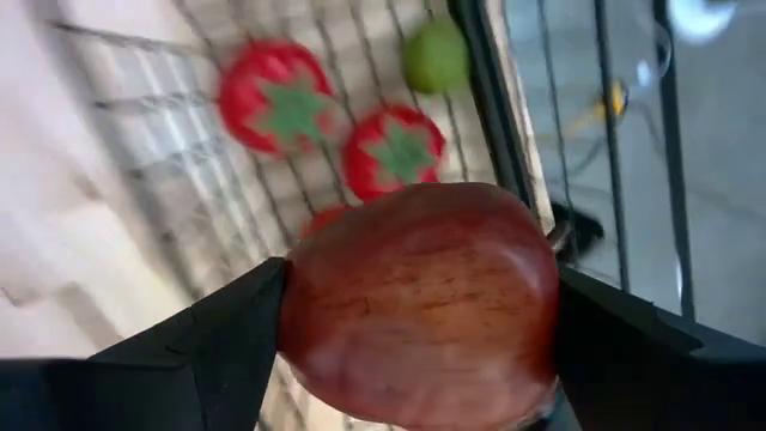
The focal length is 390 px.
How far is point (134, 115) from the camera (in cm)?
25.3
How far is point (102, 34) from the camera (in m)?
0.238
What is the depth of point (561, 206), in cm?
35.0
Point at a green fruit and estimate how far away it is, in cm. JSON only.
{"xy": [435, 55], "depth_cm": 25.2}
